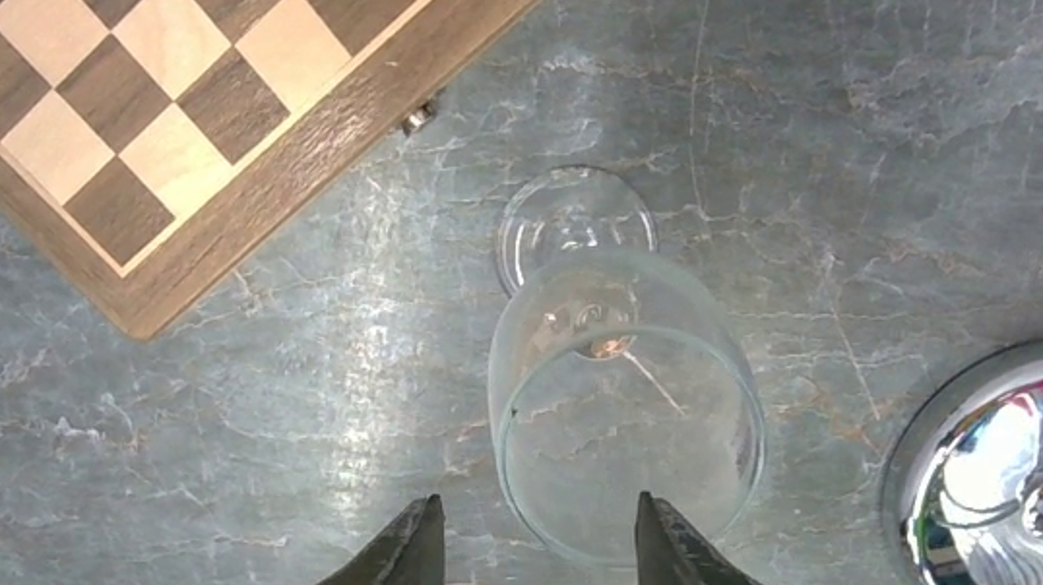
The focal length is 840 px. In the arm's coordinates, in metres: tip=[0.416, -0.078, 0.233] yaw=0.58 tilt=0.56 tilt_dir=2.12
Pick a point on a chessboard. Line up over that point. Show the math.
Chessboard: at (148, 86)
Where the gripper would land: (534, 291)
Offset right in the picture ≈ -0.140 m
Offset up in the picture ≈ 0.081 m
Picture right, in the arm's axes = (cos(yaw), sin(yaw)) = (cos(0.58), sin(0.58)) = (0.836, 0.548)
Picture up, in the arm's axes = (-sin(yaw), cos(yaw)) = (-0.548, 0.836)
Move = offset right * picture right + offset up * picture up = -0.140 * (0.836, 0.548) + 0.081 * (-0.548, 0.836) = (-0.161, -0.009) m
New position = tip + move = (0.416, -0.078) + (-0.161, -0.009) = (0.255, -0.087) m
Length of the move = sqrt((-0.161)^2 + (-0.009)^2) = 0.161 m
Lined up before moving (within 0.02 m)? 0.161 >= 0.02, so no
